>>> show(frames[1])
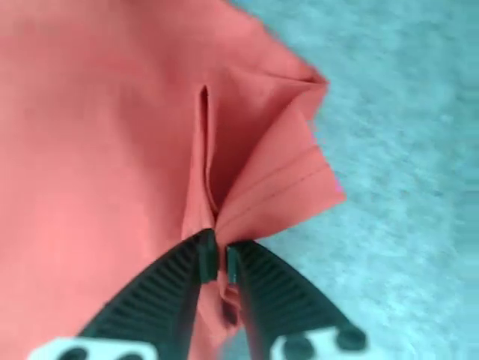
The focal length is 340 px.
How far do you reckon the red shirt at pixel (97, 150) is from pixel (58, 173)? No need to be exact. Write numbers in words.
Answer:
Twenty-three millimetres
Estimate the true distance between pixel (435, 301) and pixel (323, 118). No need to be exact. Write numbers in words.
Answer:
One hundred six millimetres
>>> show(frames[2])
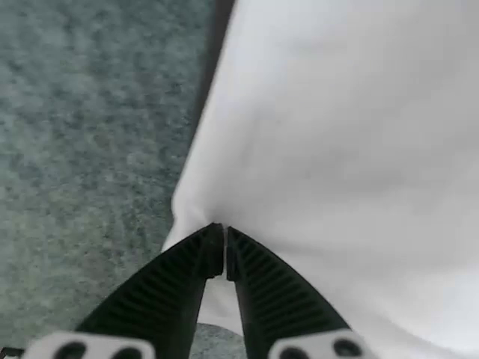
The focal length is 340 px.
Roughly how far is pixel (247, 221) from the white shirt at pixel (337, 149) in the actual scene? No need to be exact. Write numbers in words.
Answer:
Fifty-four millimetres
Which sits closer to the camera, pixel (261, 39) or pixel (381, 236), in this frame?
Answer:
Pixel (261, 39)
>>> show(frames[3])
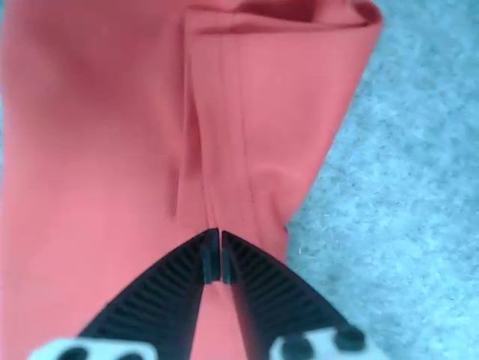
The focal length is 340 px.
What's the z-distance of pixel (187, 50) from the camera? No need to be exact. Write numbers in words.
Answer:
One hundred thirty-six millimetres
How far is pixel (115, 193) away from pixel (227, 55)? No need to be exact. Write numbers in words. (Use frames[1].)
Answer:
Eighty-two millimetres
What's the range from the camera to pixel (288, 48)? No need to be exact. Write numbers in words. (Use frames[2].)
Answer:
One hundred thirty-three millimetres
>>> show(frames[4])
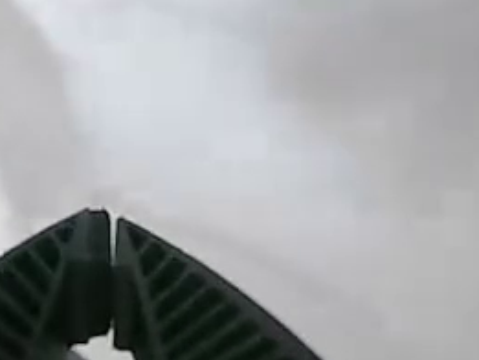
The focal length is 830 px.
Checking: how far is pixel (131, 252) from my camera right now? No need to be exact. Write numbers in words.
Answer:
One hundred twenty-one millimetres
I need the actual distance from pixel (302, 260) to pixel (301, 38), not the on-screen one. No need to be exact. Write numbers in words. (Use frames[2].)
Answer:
One hundred four millimetres
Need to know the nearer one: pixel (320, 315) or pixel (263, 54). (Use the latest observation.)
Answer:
Pixel (263, 54)
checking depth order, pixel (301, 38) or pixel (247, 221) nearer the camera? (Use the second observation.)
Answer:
Pixel (301, 38)
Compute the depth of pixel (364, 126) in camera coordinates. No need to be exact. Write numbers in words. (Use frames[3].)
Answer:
One hundred fifty-nine millimetres
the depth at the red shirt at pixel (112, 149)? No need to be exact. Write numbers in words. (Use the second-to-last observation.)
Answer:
One hundred fifty-two millimetres
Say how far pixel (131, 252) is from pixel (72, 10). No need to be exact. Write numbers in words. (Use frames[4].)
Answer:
Sixty-seven millimetres
